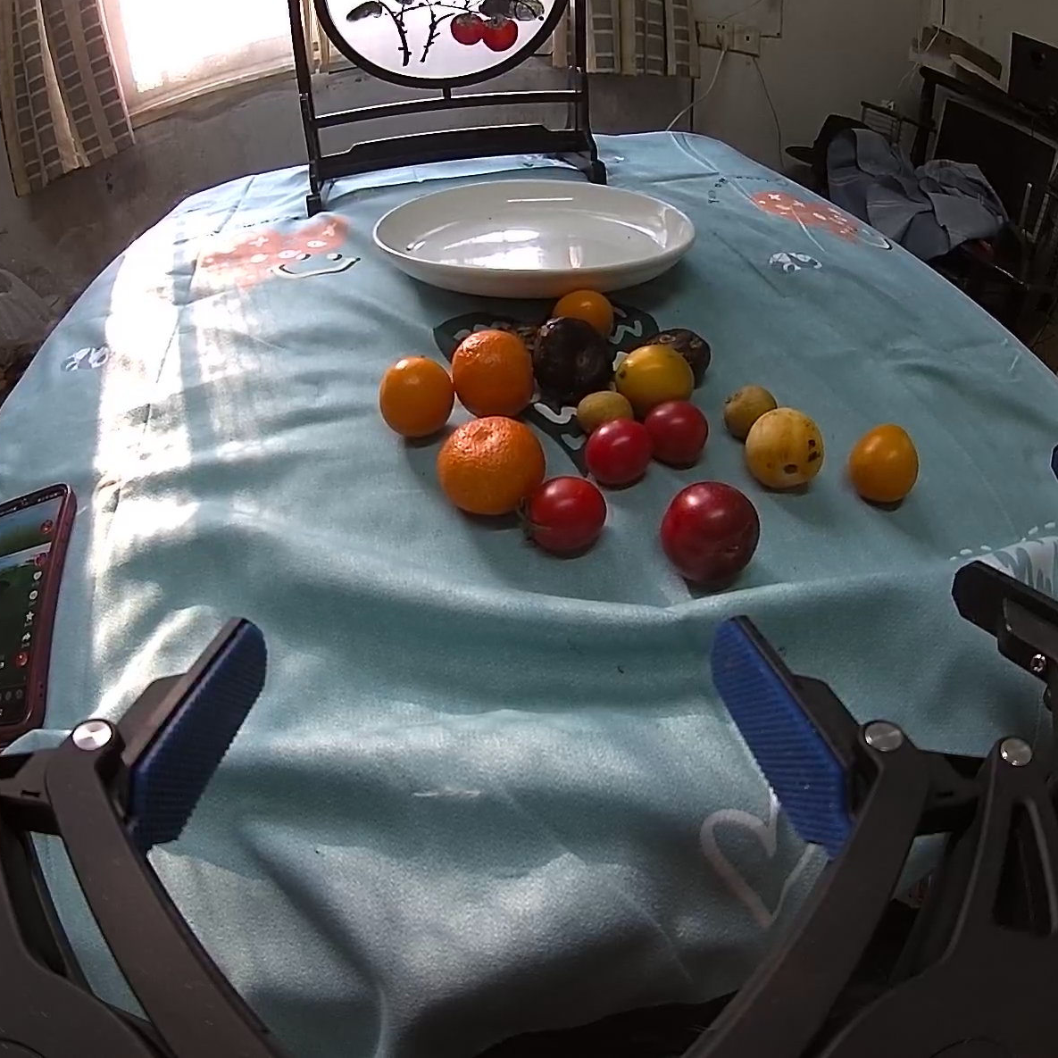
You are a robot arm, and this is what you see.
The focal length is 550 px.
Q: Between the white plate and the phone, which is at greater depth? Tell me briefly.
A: Probably the white plate.
